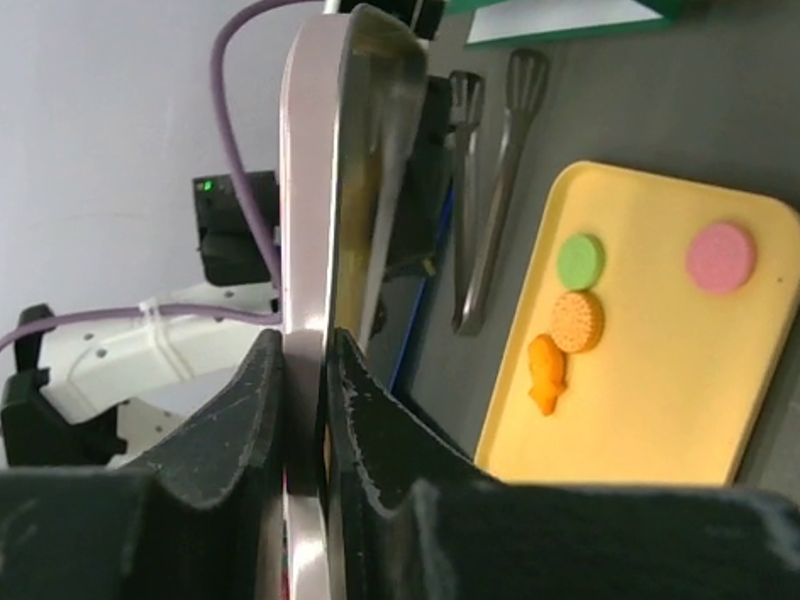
Based on the image, is the pink cookie at (721, 261) less than 20 mm across?
a) Yes
b) No
Answer:
b)
Tell me if the pink cookie at (721, 261) is up or down from the yellow plastic tray at (660, 405) in this photo.
a) down
b) up
Answer:
b)
For the orange round cookie at (577, 322) to end up at the pink cookie at (721, 261), does it shift right or left?
a) left
b) right
Answer:
b)
